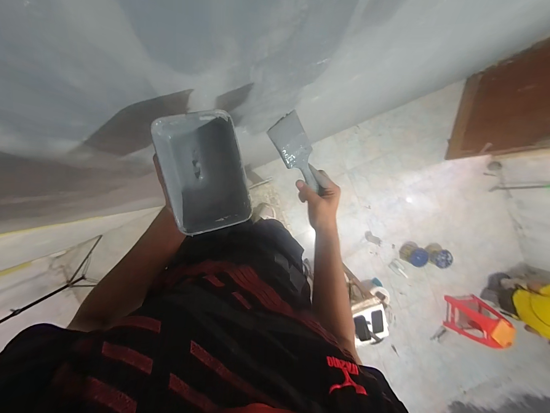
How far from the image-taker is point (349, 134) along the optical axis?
232.8 cm

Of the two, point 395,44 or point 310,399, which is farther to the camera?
point 395,44

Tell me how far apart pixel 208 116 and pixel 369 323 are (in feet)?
5.786

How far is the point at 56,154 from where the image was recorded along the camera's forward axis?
38.6 centimetres

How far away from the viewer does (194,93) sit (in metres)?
0.391

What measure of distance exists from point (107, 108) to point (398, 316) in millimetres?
2889

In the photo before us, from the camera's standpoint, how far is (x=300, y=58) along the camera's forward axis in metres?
0.422

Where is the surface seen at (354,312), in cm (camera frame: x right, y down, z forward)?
(57.1, 75.6, 170.7)

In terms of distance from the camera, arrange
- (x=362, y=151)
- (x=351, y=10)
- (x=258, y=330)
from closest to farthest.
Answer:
(x=258, y=330) → (x=351, y=10) → (x=362, y=151)

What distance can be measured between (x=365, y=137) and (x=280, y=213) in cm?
137.0

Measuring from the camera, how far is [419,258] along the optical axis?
2.359 meters

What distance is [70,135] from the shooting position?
1.161 feet

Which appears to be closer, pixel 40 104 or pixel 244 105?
pixel 40 104

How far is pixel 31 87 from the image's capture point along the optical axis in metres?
0.235

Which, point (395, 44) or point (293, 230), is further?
point (293, 230)

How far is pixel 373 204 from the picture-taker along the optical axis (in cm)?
242.2

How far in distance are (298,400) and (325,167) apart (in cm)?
203.8

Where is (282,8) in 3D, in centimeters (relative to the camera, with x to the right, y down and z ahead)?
(0.8, -23.0, 27.7)

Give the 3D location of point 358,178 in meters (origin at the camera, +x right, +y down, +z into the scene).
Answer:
(0.850, -0.285, 2.426)

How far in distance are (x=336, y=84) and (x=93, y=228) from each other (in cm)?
234.1

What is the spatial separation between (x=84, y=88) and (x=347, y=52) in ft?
1.538

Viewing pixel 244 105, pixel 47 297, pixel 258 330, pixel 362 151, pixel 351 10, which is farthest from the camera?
pixel 362 151

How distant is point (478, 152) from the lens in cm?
218.5
